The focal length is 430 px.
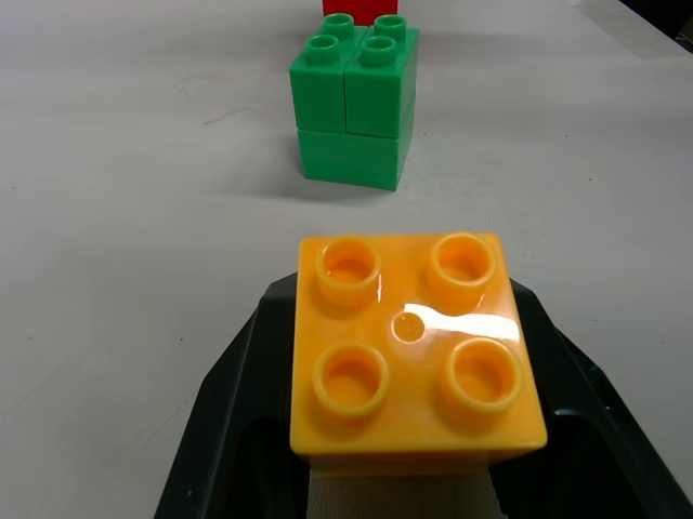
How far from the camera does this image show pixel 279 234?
5.64 inches

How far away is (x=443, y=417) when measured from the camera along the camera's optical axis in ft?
0.186

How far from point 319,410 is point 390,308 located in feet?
0.059

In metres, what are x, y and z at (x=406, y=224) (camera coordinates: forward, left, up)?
(0.143, -0.020, 0.012)

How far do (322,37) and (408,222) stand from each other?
66mm

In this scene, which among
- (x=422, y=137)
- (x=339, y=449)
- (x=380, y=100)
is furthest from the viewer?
(x=422, y=137)

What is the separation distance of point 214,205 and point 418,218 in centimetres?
7.3

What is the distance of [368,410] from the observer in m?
0.055

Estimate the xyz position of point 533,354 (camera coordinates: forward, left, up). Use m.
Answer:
(0.068, -0.030, -0.015)

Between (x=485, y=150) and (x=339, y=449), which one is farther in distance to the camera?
(x=485, y=150)

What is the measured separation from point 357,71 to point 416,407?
10.6cm

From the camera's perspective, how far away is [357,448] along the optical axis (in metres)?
0.055

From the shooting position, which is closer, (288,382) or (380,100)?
(288,382)

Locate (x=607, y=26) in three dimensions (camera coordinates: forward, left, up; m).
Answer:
(0.246, -0.152, 0.137)

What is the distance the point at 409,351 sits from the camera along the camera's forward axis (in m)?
0.061

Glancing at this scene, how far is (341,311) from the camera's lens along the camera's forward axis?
6.5 centimetres

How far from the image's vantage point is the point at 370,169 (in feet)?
0.489

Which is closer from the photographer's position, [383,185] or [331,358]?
[331,358]

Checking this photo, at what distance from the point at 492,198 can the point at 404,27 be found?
0.215 ft

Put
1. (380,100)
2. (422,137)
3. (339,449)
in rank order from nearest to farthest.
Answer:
(339,449), (380,100), (422,137)

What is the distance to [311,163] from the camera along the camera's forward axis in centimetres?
15.4

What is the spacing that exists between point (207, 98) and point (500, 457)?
0.202 m

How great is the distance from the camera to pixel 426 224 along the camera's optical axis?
0.467 feet
